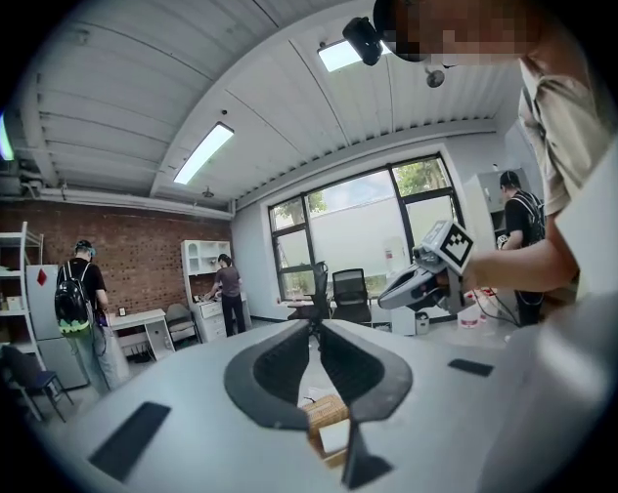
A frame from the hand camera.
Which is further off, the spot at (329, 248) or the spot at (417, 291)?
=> the spot at (329, 248)
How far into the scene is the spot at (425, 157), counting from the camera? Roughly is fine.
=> 1.9 meters
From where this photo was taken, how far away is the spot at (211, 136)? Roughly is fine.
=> 1.1 meters
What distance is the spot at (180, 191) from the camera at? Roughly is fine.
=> 2.3 meters
